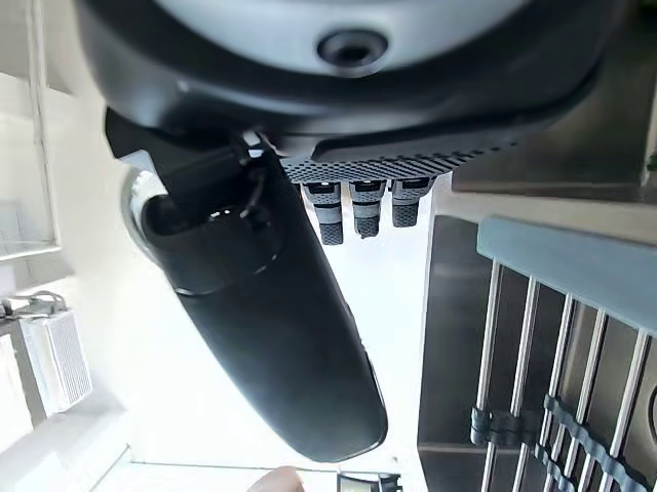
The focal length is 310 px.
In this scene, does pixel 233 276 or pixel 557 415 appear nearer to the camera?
pixel 233 276

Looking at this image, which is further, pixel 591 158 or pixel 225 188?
pixel 591 158

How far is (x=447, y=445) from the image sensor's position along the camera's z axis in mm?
446

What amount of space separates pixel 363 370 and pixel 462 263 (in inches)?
13.87

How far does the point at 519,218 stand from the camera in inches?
8.92

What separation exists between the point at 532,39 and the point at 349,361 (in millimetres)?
65

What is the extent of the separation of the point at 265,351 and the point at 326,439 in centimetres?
3.2

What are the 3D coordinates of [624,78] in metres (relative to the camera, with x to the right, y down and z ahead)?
(0.274, -0.165, 0.281)

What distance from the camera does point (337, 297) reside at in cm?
7.0

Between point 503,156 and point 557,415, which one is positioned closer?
point 557,415

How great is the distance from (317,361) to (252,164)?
0.04m

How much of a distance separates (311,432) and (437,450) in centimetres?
46.8

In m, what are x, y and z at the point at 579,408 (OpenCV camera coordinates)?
(0.205, 0.124, 0.251)

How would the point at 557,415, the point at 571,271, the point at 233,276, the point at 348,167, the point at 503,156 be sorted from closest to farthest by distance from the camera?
the point at 233,276 < the point at 348,167 < the point at 571,271 < the point at 557,415 < the point at 503,156

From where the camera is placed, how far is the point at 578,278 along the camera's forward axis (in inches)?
6.57

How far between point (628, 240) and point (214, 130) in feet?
0.57

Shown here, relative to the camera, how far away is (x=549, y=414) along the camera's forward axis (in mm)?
281

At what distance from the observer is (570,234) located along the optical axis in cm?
17.0

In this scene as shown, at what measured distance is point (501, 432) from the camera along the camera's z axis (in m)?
0.29

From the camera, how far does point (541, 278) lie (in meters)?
0.20

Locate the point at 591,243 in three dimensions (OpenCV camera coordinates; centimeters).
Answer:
(13.2, -0.7, 15.4)

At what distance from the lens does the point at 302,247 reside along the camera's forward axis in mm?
64

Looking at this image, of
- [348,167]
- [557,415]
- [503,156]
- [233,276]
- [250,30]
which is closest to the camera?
[250,30]
